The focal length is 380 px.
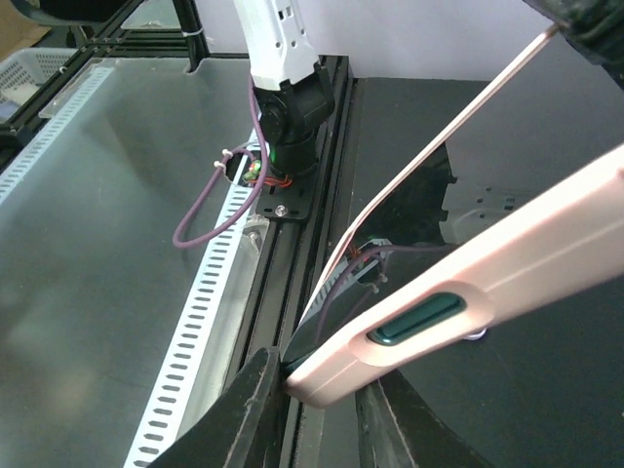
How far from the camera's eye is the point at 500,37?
25.86 inches

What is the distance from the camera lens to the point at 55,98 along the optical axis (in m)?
0.714

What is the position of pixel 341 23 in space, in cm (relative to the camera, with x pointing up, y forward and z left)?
(38.5, 69.0, -6.1)

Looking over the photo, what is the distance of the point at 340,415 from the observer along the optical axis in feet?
1.155

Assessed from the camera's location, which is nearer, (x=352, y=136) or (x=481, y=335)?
(x=481, y=335)

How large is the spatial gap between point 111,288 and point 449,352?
387mm

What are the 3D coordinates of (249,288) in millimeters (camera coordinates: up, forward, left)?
(-61, 439, 68)

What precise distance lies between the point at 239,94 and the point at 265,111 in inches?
10.67

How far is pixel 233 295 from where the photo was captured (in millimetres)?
434

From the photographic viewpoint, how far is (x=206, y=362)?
391mm

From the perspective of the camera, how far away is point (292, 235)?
0.480m

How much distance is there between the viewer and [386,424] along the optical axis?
64mm

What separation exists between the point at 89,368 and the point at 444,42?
73.7 centimetres

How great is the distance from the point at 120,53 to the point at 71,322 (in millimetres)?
633

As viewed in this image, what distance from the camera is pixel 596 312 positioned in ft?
1.290

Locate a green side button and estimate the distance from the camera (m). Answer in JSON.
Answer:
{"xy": [414, 320], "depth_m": 0.061}

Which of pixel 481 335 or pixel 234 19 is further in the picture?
pixel 234 19

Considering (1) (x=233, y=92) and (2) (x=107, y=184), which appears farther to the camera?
(1) (x=233, y=92)
